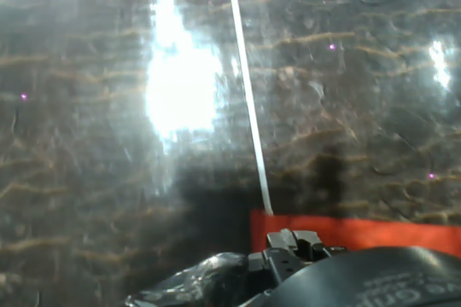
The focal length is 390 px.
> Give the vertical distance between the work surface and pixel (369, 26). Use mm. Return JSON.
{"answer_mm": 0}
